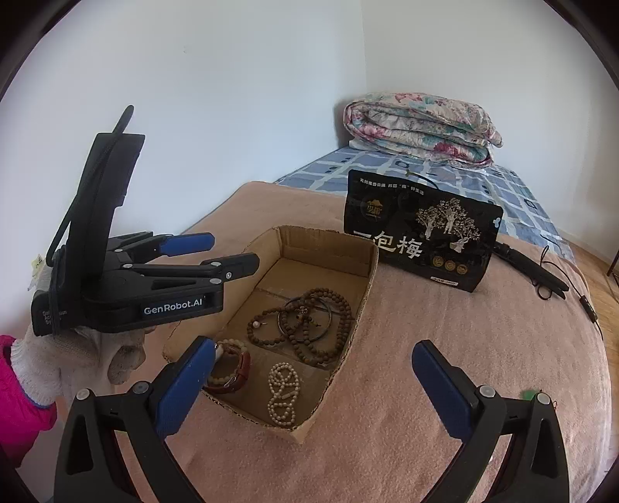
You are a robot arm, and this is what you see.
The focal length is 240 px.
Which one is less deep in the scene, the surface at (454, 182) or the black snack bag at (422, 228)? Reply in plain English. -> Between the surface at (454, 182) and the black snack bag at (422, 228), the one more in the foreground is the black snack bag at (422, 228).
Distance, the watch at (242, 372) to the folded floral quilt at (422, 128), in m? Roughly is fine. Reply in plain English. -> The estimated distance from the folded floral quilt at (422, 128) to the watch at (242, 372) is 1.11 metres.
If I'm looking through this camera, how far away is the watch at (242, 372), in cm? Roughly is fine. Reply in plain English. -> The estimated depth of the watch at (242, 372) from the camera is 22 centimetres.
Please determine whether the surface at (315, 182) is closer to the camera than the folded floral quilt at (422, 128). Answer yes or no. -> yes
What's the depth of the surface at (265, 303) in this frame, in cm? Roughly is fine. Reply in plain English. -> The surface at (265, 303) lies at roughly 33 centimetres from the camera.
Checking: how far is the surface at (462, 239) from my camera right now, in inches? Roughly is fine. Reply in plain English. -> Relative to the camera, the surface at (462, 239) sits at a depth of 11 inches.
